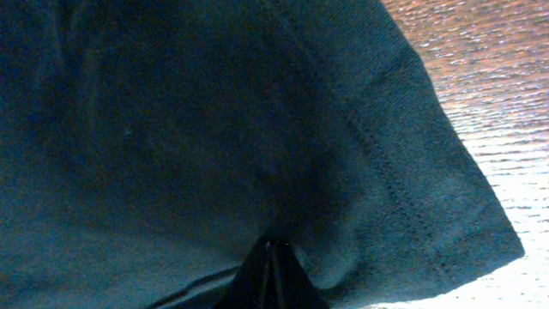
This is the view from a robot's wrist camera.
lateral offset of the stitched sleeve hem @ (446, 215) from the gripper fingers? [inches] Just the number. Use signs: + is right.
2.0
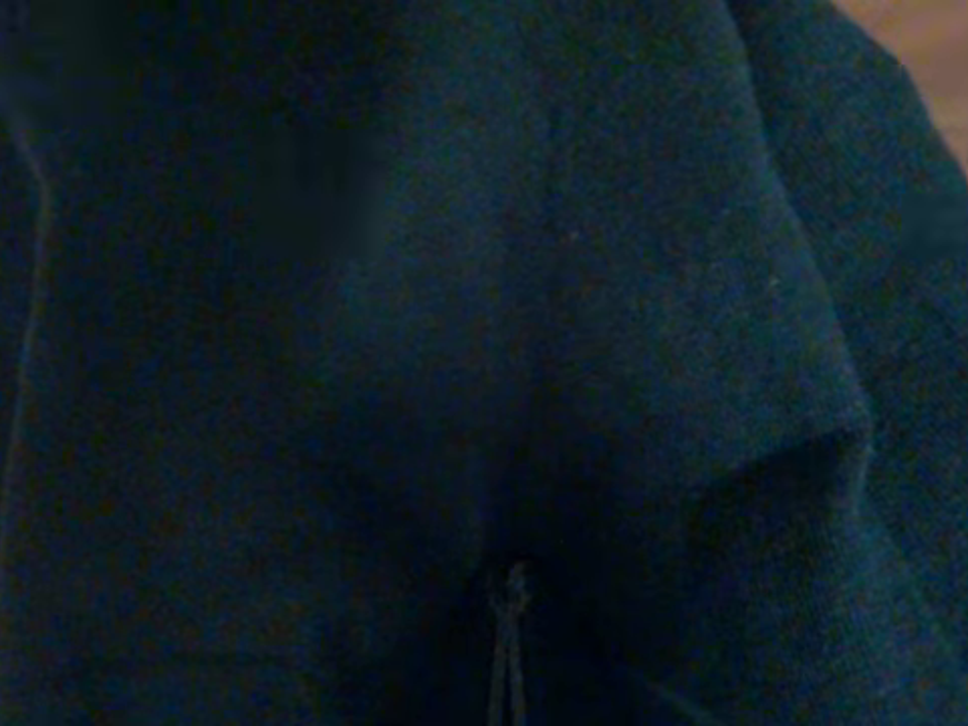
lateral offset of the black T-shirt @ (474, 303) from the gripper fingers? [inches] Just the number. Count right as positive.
-0.2
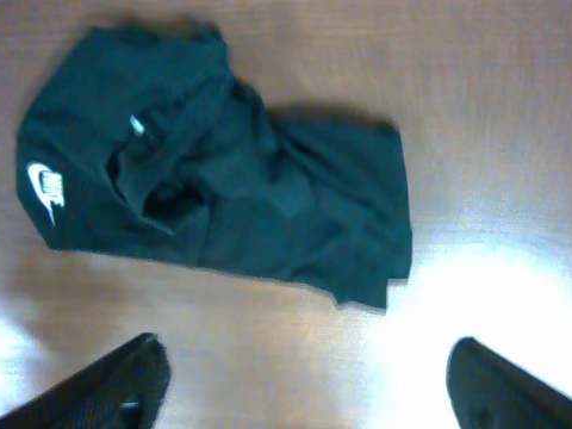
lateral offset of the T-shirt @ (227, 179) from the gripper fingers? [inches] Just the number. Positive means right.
-2.5
